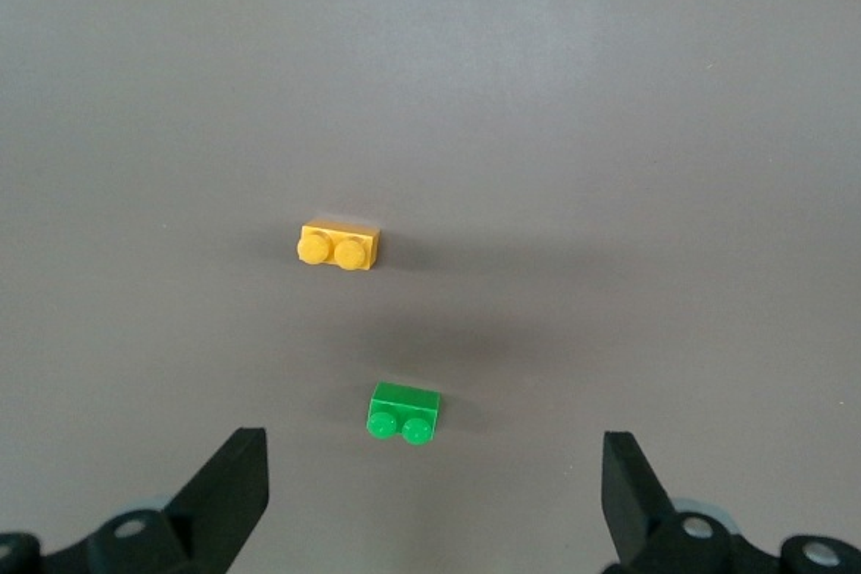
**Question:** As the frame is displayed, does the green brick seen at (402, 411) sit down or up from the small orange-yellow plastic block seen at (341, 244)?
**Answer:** Down.

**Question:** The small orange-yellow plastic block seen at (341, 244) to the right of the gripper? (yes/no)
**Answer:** No.

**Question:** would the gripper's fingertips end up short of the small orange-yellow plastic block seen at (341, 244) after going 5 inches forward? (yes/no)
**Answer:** Yes.

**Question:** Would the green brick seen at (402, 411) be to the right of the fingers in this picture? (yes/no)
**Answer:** No.

